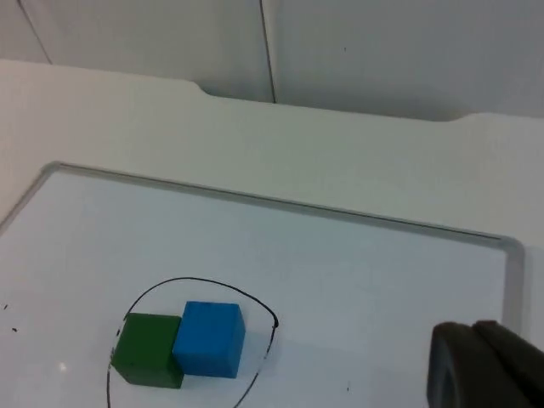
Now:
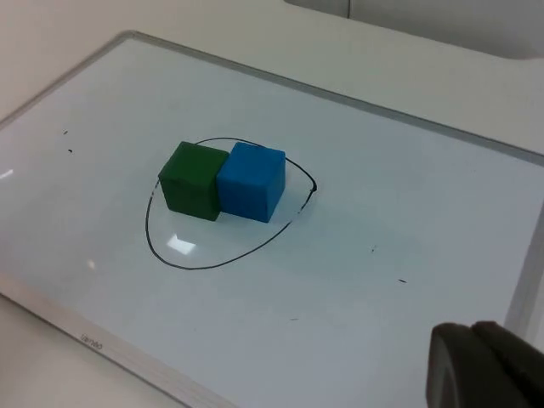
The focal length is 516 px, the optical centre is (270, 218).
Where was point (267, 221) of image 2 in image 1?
[234, 377]
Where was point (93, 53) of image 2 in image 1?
[20, 199]
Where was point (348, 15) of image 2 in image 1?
[273, 100]
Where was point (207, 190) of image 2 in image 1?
[166, 370]
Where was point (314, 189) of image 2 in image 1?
[276, 324]
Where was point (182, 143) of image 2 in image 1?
[130, 314]
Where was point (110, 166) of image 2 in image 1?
[59, 339]
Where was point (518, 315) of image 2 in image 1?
out of view
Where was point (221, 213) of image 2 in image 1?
[185, 376]
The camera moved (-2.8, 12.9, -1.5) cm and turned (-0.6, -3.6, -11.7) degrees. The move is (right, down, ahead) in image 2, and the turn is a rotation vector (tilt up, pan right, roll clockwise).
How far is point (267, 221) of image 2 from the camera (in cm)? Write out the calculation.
Same point in image 1: (234, 377)
Lens distortion: small
Without the rotation = (234, 377) rotated by (0.6, 3.6, 11.7) degrees = (236, 363)
Disparity in y = 363 − 221 = 142 px
Pixels from centre = 363 − 218 = 145 px
Depth = (focal length × move down − pixels from centre × move ahead) ÷ disparity = (516 × 12.9 − 145 × (-1.5)) ÷ 142 = (6656.4 − (-217.5)) ÷ 142 = 6873.9 ÷ 142 = 48.4 cm
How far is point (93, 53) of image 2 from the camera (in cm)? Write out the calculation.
Same point in image 1: (20, 199)
Lens distortion: small
Without the rotation = (20, 199) rotated by (0.6, 3.6, 11.7) degrees = (68, 148)
Disparity in y = 148 − 53 = 95 px
Pixels from centre = 148 − 218 = -70 px
Depth = (focal length × move down − pixels from centre × move ahead) ÷ disparity = (516 × 12.9 − (-70) × (-1.5)) ÷ 95 = (6656.4 − 105) ÷ 95 = 6551.4 ÷ 95 = 69.0 cm
